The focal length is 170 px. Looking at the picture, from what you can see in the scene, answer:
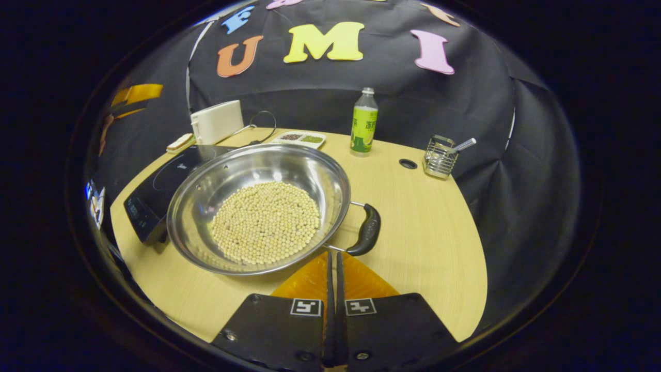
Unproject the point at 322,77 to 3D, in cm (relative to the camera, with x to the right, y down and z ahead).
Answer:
(-3.9, -53.4, 53.8)

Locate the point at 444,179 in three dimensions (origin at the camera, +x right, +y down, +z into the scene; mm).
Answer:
(312, -36, 380)

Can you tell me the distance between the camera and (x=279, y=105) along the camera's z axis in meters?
0.638

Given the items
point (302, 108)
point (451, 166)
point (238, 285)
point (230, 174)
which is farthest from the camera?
point (302, 108)

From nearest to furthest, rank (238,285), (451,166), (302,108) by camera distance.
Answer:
1. (238,285)
2. (451,166)
3. (302,108)

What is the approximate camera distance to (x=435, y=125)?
0.552m

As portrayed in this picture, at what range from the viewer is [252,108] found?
2.128 feet

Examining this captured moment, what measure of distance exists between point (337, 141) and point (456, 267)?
0.512 meters

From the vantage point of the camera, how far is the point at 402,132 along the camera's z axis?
62.1cm

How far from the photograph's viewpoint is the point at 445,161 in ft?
1.156

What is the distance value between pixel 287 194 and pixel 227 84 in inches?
32.33

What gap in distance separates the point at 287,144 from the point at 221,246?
0.227 metres

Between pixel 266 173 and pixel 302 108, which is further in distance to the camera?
pixel 302 108

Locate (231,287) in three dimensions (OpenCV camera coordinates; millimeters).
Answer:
(-129, 141, 148)

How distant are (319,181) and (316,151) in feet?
0.193

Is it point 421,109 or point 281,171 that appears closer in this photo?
point 281,171

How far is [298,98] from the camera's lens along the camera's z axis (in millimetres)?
613

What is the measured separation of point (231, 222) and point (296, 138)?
38.4cm

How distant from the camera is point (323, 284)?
0.306 ft

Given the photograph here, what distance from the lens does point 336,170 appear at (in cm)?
24.1

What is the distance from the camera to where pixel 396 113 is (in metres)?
0.576

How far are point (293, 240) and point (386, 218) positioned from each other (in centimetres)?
15.8

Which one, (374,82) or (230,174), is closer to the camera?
(230,174)
